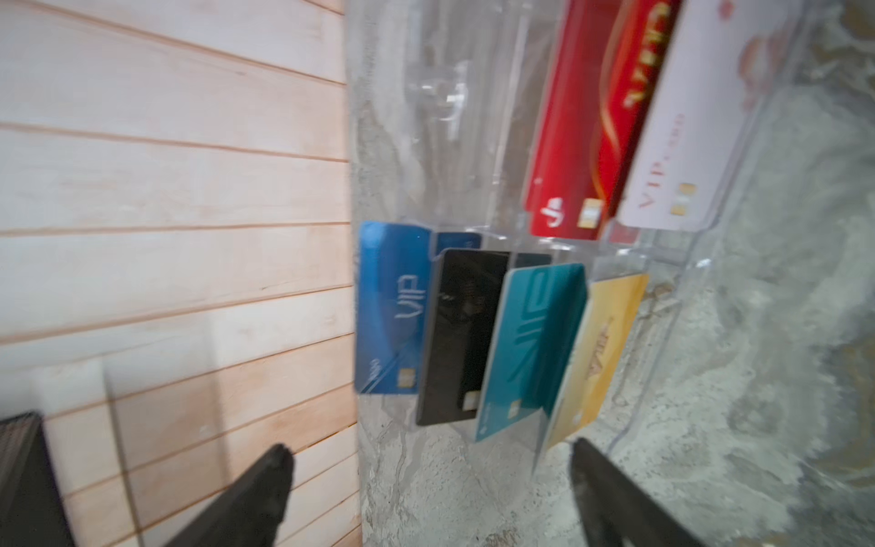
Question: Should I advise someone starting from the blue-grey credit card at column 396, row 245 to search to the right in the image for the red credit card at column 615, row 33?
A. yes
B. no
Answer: A

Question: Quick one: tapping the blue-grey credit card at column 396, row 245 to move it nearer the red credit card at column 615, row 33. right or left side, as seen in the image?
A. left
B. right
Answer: A

